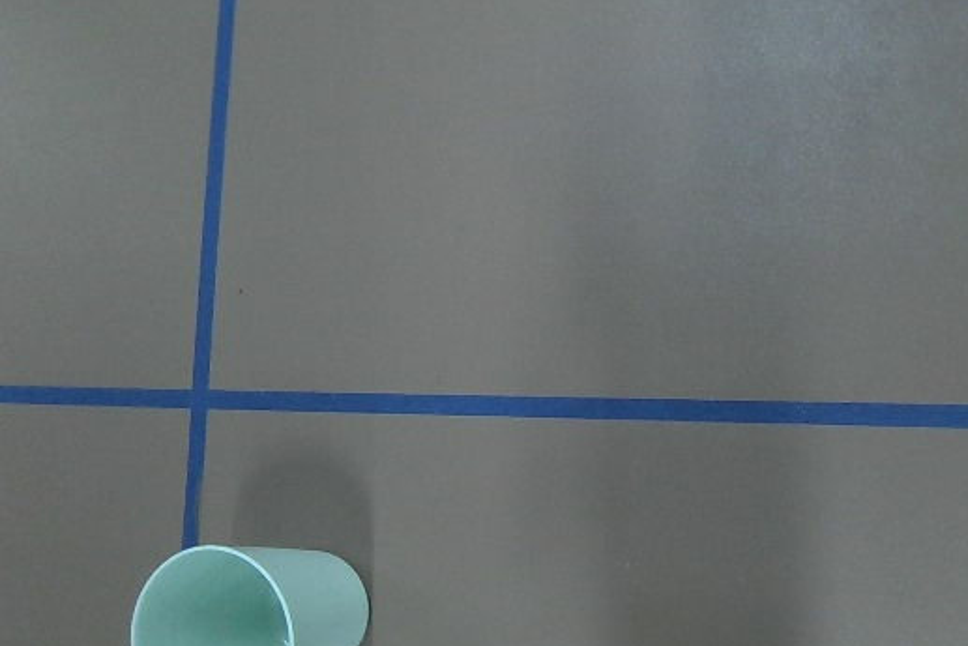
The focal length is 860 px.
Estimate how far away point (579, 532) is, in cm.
40.9
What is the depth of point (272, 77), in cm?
45.8
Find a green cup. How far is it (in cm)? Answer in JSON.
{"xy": [238, 626], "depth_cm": 41.9}
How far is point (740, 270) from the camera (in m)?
0.40
